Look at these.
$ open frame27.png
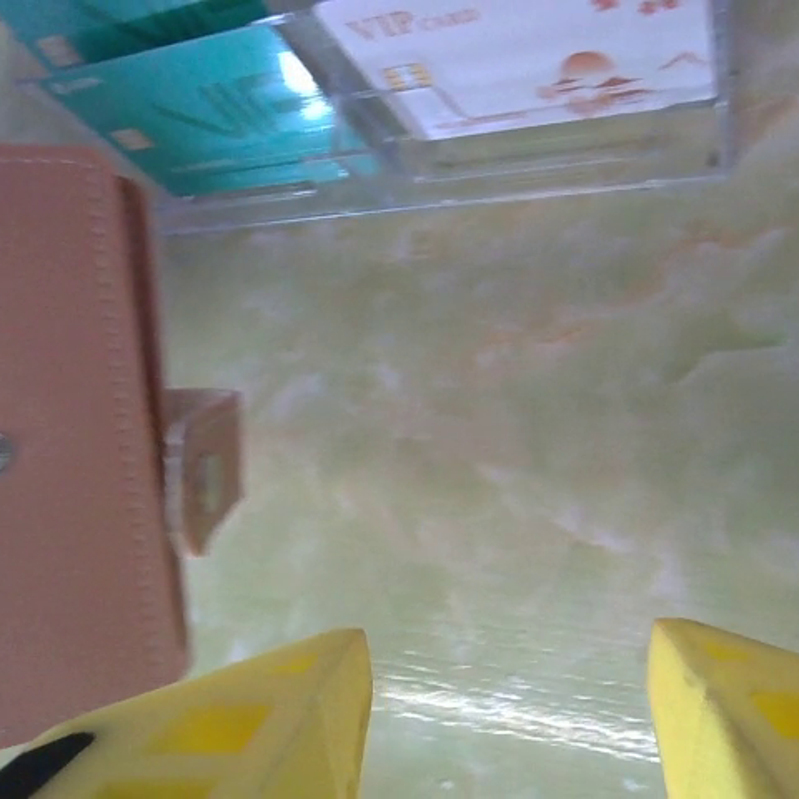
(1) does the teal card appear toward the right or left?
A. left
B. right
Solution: A
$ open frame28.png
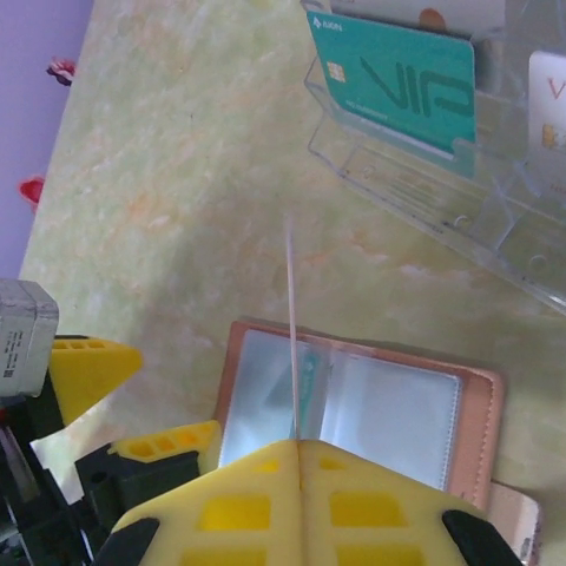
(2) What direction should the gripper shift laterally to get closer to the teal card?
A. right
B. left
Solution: A
